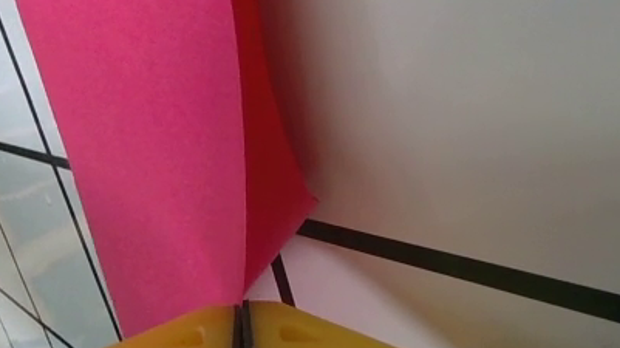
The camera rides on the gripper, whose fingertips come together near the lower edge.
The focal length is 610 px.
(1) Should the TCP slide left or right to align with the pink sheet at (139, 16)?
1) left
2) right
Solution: 1
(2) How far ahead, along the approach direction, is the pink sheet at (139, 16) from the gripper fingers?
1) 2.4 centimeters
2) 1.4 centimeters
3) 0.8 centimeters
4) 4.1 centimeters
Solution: 4
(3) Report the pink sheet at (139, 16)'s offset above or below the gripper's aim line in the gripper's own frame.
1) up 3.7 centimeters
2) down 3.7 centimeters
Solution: 1
